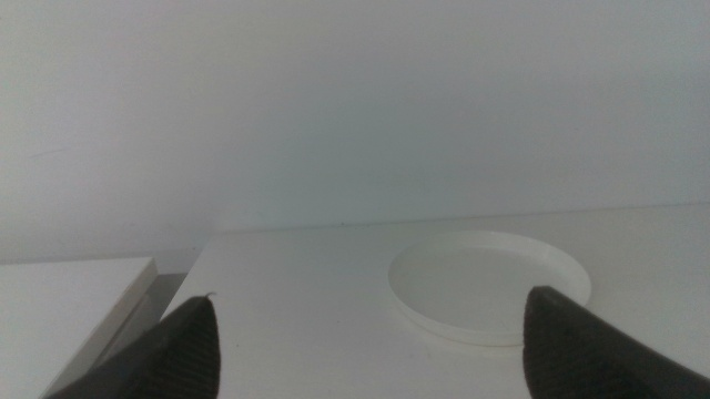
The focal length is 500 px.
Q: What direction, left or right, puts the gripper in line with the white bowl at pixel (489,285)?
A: right
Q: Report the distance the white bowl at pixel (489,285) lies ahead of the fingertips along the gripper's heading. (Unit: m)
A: 0.320
